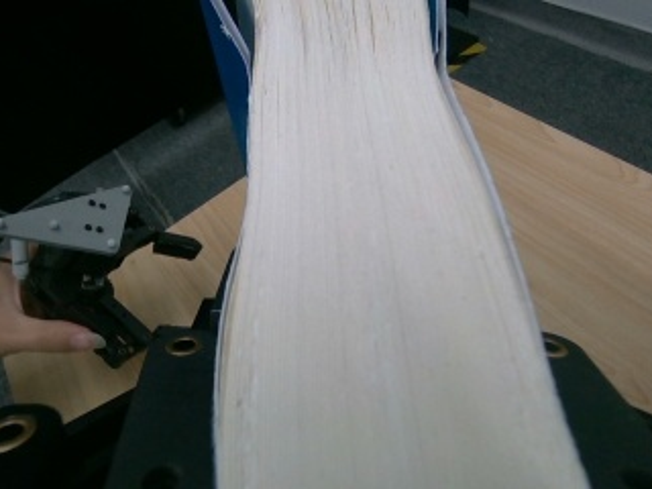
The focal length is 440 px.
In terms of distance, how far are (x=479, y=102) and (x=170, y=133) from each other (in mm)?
1332

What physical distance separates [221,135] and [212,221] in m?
1.131

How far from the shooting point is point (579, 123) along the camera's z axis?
1.262 metres

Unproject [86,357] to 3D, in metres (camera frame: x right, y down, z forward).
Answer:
(-0.236, 0.112, 0.420)

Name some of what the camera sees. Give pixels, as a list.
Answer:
- white page block (377, 253)

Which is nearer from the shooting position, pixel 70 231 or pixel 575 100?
pixel 70 231

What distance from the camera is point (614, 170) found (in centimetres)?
43.8

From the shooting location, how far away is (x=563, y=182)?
440mm

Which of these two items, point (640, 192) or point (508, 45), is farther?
point (508, 45)

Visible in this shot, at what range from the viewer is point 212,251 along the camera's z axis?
18.50 inches

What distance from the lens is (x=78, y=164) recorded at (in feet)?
4.483

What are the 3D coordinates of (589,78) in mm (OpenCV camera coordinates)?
(779, -492, 1354)

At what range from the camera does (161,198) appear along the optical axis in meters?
1.413

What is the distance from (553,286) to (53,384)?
46.4cm

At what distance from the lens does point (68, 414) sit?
0.390m

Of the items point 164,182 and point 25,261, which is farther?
point 164,182

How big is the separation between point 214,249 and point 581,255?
1.141 ft

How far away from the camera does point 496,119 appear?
0.504 meters
